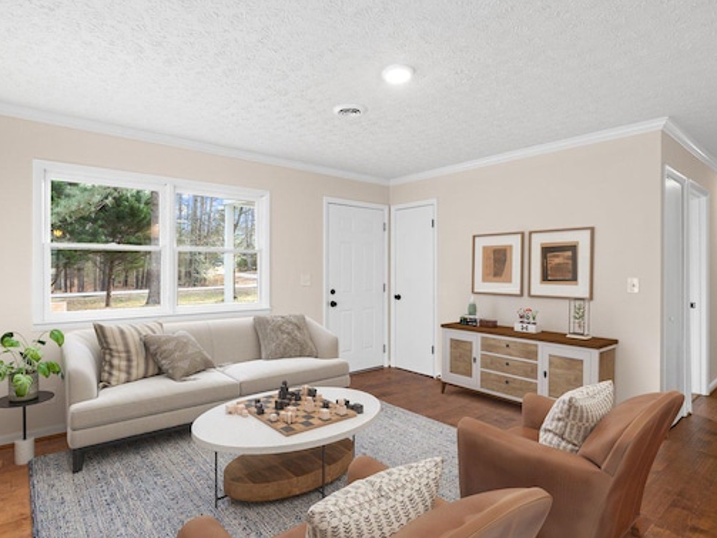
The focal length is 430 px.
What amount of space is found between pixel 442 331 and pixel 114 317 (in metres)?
3.22

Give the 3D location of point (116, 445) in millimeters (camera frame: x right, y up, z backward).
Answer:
(-1777, -1295, -3065)

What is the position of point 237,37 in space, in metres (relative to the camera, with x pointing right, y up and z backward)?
(-0.63, 1.19, -2.23)

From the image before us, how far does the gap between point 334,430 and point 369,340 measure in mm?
3189

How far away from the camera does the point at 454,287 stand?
5.01 metres

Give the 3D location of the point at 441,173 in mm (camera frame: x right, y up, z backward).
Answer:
(957, 1113, -5143)

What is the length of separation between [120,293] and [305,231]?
201cm

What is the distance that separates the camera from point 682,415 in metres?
3.96

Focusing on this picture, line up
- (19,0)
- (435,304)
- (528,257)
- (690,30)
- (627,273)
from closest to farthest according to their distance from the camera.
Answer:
1. (19,0)
2. (690,30)
3. (627,273)
4. (528,257)
5. (435,304)

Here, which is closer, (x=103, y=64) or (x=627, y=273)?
(x=103, y=64)

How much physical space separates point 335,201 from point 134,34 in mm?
3134

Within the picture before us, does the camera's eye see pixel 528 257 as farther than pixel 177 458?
Yes

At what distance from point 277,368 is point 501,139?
2.86m

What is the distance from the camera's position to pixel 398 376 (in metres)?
5.27

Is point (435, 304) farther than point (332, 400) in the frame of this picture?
Yes

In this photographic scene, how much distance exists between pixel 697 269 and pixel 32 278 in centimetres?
618

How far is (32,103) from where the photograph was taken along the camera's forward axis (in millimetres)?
3059

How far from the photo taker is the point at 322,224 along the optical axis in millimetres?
5048

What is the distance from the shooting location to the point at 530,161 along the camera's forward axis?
4.34 meters

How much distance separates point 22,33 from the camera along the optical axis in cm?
214

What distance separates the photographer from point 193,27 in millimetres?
2131

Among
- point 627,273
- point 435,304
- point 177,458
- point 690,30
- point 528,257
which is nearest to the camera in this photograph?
point 690,30

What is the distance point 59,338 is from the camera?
9.82ft
